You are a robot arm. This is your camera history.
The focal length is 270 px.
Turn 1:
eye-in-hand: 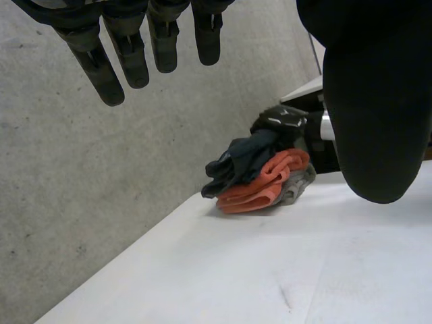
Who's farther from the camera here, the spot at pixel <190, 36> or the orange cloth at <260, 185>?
Of the pair the spot at pixel <190, 36> and the orange cloth at <260, 185>, the one farther out is the spot at pixel <190, 36>.
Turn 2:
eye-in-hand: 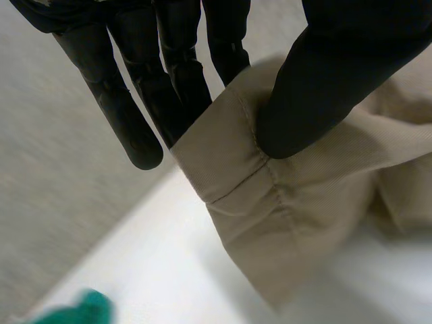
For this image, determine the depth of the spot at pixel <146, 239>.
The spot at pixel <146, 239> is at a depth of 42.5 centimetres.
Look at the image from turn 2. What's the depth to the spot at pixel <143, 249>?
The camera sees the spot at pixel <143, 249> at a depth of 40.2 centimetres.
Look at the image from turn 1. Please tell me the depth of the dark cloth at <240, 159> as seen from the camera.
Measured from the camera, the dark cloth at <240, 159> is 56.5 centimetres away.
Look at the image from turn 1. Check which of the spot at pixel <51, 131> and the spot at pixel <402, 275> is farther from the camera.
Of the two, the spot at pixel <51, 131> and the spot at pixel <402, 275>, the farther is the spot at pixel <51, 131>.
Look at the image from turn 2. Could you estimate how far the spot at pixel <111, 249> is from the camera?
The spot at pixel <111, 249> appears at a camera distance of 50.2 centimetres.
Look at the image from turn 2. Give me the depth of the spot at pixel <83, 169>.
The spot at pixel <83, 169> has a depth from the camera of 55.8 centimetres.
